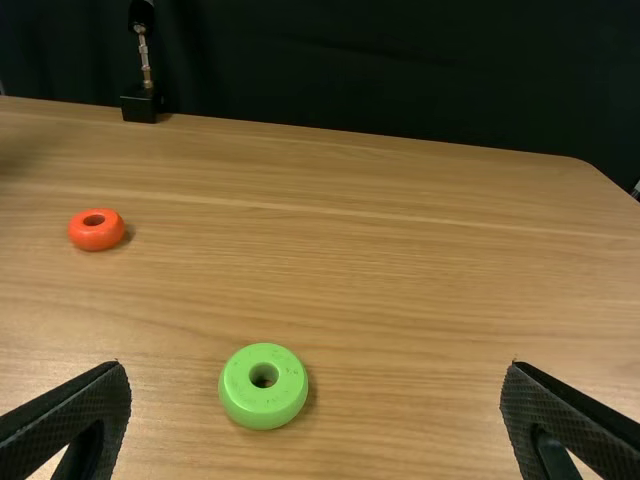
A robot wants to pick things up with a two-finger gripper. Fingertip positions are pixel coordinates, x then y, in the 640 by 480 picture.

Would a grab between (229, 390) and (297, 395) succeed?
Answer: No

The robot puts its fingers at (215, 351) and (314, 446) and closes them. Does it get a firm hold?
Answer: Yes

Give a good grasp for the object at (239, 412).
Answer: [[201, 391], [323, 393]]

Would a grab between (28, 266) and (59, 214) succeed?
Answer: No

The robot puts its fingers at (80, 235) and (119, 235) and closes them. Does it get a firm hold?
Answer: No

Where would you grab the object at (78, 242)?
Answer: [[57, 244], [138, 227]]

